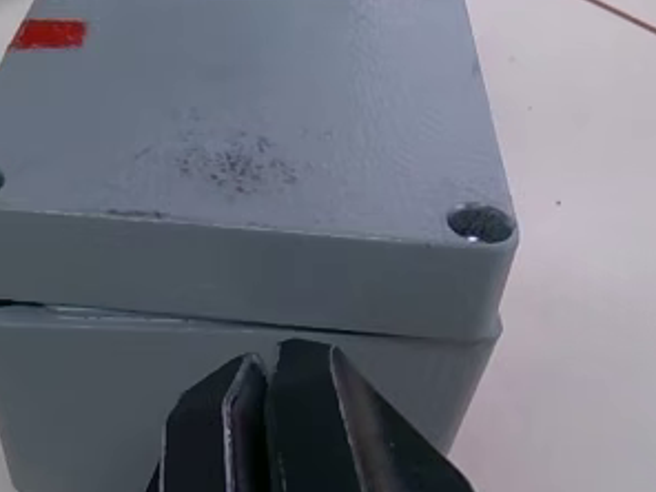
How far does the camera sit from the lid seen at (x=231, y=100) (cm)? Tell me briefly.
Relative to the camera, the lid seen at (x=231, y=100) sits at a depth of 11.5 centimetres.

Say the depth of the point at (x=435, y=229). (Unit: cm) Tell me briefly.
From the lens, the point at (x=435, y=229) is about 9.7 centimetres away.

Give me the range from the camera to the point at (x=249, y=351). (Unit: cm) Tell me briefly.
In this image, the depth of the point at (x=249, y=351) is roughly 10.5 centimetres.

How far into the scene is the grey box seen at (x=107, y=388), counting from the camera (cm)? Tell me briefly.
The z-distance from the camera to the grey box seen at (x=107, y=388) is 11.0 centimetres.

